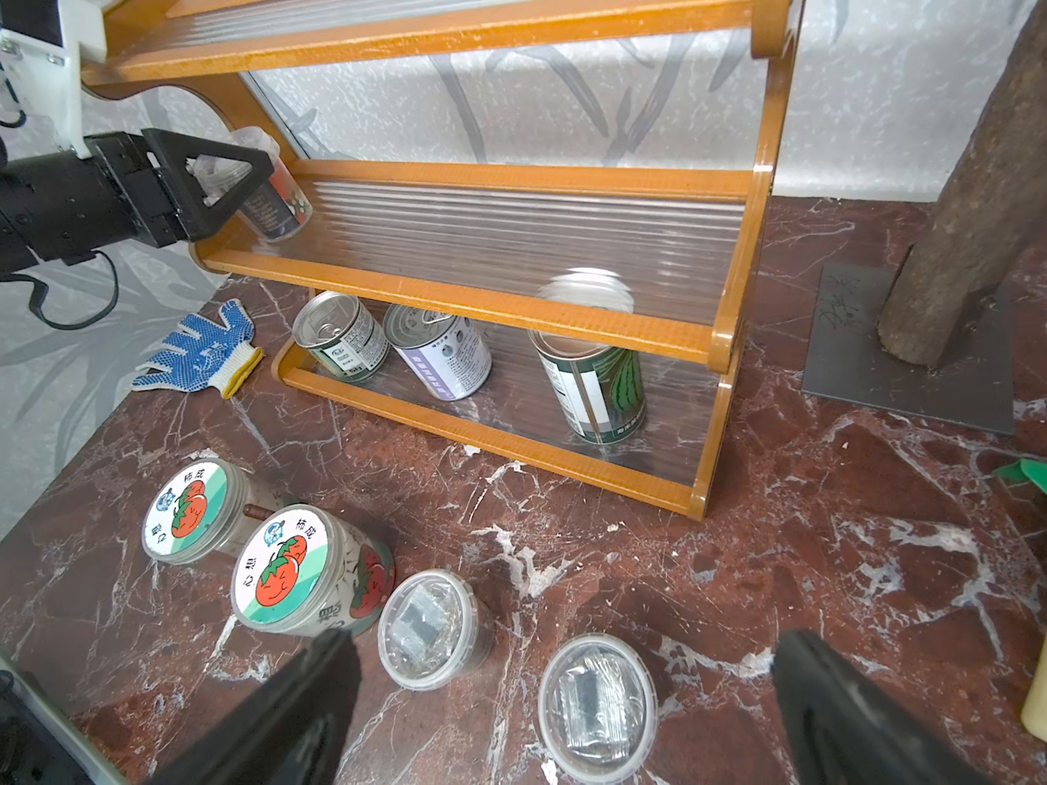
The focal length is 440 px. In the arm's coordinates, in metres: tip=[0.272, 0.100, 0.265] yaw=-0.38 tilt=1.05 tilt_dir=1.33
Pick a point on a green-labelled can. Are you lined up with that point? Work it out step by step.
Green-labelled can: at (593, 371)
Going straight down, the gripper lands at: (647, 681)
Error right in the image ≈ -0.015 m
Error up in the image ≈ 0.166 m
Image right, in the arm's axes = (cos(yaw), sin(yaw)) = (cos(-0.38), sin(-0.38)) = (0.929, -0.371)
Image up, in the arm's axes = (-sin(yaw), cos(yaw)) = (0.371, 0.929)
Move = error right × image right + error up × image up = -0.015 × (0.929, -0.371) + 0.166 × (0.371, 0.929) = (0.048, 0.160) m
Target = tip + move = (0.272, 0.100) + (0.048, 0.160) = (0.320, 0.260) m
Length of the move = √(0.048² + 0.160²) = 0.167 m
Lined up (within 0.02 m)? 0.167 ≥ 0.02, so no
